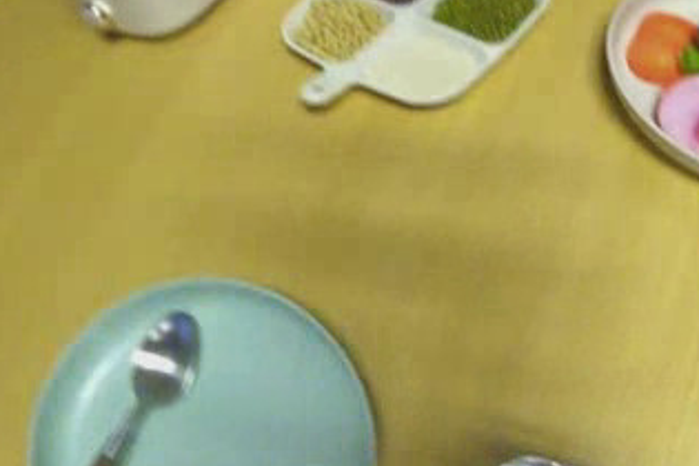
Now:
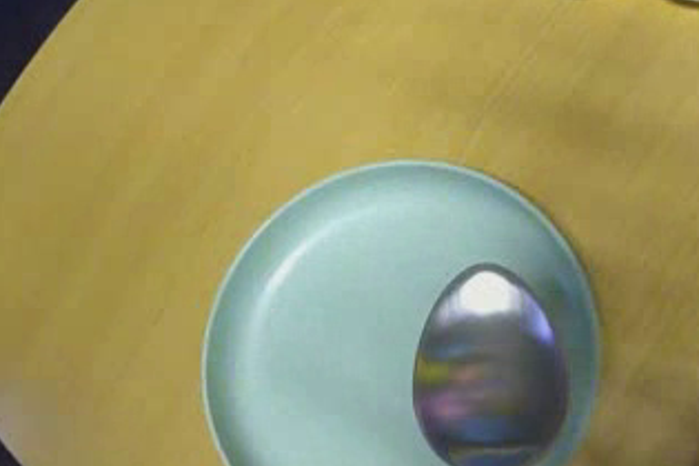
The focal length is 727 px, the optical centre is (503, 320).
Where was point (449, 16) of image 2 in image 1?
[206, 141]
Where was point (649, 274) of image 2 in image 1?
[406, 347]
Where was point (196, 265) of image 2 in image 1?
[11, 390]
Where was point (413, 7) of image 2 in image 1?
[175, 135]
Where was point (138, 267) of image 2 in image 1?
out of view
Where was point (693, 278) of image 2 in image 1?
[445, 345]
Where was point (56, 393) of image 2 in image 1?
out of view
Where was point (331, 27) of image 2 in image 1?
[104, 159]
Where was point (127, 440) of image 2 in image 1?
out of view
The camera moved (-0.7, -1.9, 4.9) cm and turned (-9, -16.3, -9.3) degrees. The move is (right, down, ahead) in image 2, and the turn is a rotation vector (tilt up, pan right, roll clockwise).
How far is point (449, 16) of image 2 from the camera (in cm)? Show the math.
Match in image 1: (206, 141)
Lens distortion: too large to triangulate
Estimated depth ≈ 40.8 cm
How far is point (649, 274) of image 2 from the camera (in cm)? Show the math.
Match in image 1: (406, 347)
Lens distortion: too large to triangulate
Estimated depth ≈ 33.6 cm
